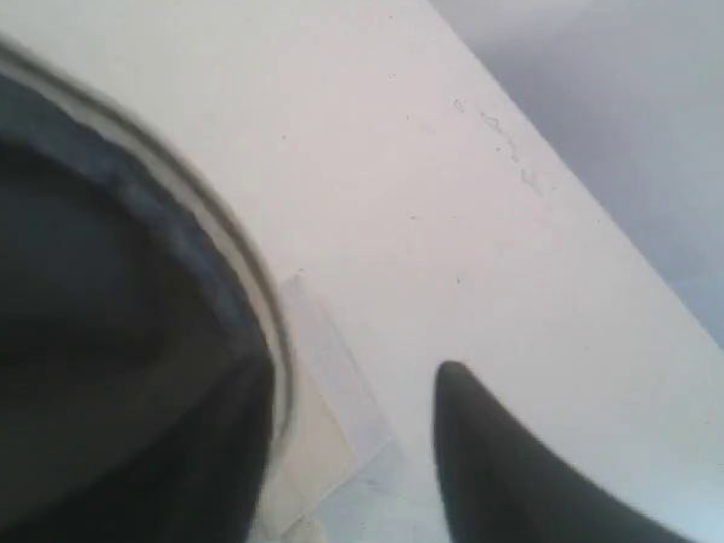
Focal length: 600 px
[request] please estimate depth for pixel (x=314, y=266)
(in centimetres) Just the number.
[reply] 33.7
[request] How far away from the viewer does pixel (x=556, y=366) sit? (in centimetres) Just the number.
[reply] 38.8
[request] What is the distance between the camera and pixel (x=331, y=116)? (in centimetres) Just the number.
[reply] 35.7
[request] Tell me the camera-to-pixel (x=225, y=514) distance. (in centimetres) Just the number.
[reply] 8.5
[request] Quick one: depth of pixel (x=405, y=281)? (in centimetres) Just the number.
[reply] 35.7
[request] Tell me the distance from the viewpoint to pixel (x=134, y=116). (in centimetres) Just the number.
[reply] 31.1
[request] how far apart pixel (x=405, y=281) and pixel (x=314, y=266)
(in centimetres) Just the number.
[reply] 5.7
